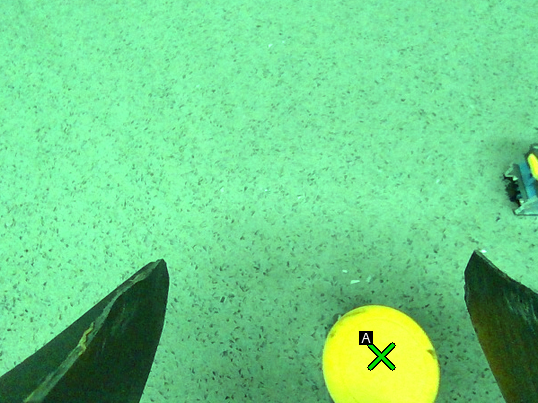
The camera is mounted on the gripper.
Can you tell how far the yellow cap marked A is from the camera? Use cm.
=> Approximately 11.6 cm.
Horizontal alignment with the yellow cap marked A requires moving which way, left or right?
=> Easy: right.
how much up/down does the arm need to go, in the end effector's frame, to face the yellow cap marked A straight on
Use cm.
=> Moving 3.8 cm down aligns it.
